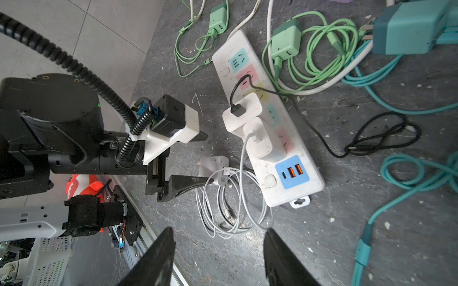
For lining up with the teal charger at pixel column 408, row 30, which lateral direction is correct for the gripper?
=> Right
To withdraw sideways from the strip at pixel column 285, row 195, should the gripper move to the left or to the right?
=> Left
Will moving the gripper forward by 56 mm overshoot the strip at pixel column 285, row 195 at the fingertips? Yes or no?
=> No
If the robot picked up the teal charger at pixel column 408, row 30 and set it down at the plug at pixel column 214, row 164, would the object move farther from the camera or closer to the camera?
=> Farther
